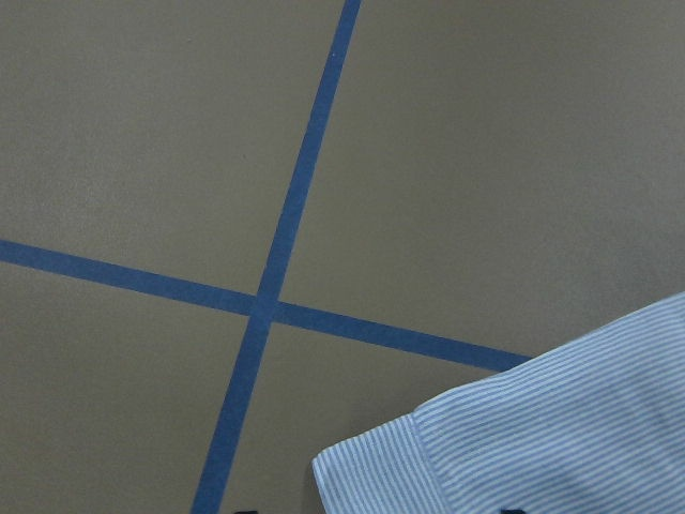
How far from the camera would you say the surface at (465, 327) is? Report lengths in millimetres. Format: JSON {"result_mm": 225}
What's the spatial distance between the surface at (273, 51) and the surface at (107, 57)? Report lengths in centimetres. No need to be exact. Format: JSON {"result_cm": 9}
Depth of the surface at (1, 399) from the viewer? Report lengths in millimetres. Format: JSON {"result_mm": 192}
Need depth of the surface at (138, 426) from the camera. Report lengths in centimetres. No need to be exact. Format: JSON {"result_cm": 19}
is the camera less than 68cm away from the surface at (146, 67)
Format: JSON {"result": true}
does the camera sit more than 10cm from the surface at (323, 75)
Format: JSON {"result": true}
